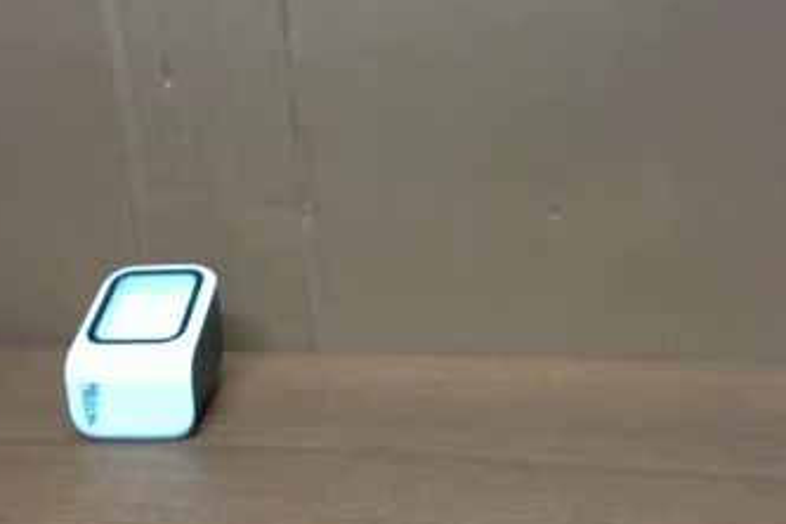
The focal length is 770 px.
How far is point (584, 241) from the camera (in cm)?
57.2
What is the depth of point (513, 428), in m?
0.516
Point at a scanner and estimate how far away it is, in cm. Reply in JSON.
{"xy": [147, 355], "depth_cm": 50.9}
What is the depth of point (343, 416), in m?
0.544
